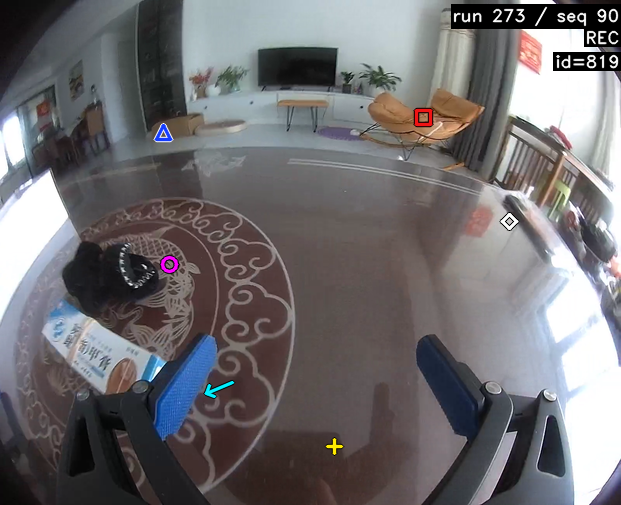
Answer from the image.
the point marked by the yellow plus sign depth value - 104mm.
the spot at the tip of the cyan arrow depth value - 119mm.
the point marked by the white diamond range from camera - 280mm.
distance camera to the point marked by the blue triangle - 2080mm.
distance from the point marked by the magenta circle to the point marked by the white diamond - 456mm.
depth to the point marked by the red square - 1245mm.
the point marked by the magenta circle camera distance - 188mm.
